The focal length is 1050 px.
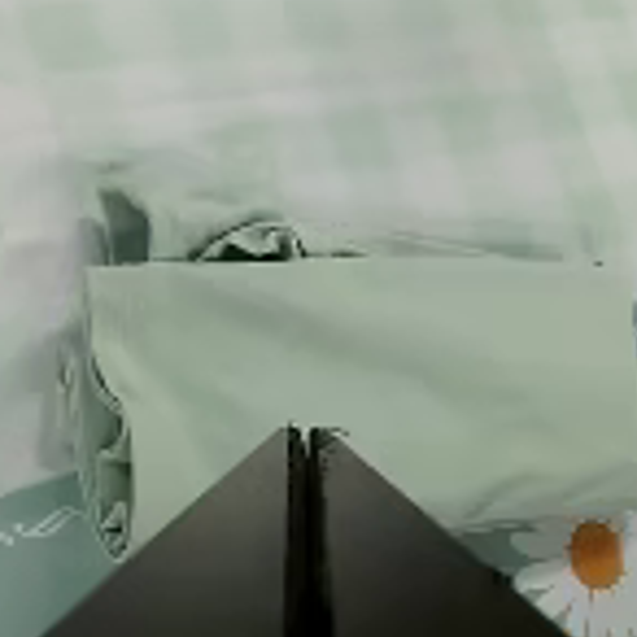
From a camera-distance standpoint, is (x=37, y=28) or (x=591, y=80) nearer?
(x=37, y=28)

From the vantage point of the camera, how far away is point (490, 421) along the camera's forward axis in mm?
568

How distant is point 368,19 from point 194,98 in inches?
5.26

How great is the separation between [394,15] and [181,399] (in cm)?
28.4

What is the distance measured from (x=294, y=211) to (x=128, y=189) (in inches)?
3.64

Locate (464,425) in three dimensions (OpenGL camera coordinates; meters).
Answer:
(0.078, -0.057, -0.560)

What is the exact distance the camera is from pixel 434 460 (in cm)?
54.9

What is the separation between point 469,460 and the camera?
0.558 m

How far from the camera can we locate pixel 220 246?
0.530 meters

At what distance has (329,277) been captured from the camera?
1.744 feet

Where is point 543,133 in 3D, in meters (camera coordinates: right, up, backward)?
(0.143, 0.118, -0.666)

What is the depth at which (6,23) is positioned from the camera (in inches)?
20.34

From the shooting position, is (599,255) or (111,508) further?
(599,255)

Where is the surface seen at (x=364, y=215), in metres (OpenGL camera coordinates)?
(0.026, 0.057, -0.586)

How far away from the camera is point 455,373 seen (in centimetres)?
56.0

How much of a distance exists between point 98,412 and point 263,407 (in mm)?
79

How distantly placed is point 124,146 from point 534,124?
274 mm

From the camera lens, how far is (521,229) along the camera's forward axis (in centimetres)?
63.7

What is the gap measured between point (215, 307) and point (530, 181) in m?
0.245

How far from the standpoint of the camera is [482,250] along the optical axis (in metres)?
0.619
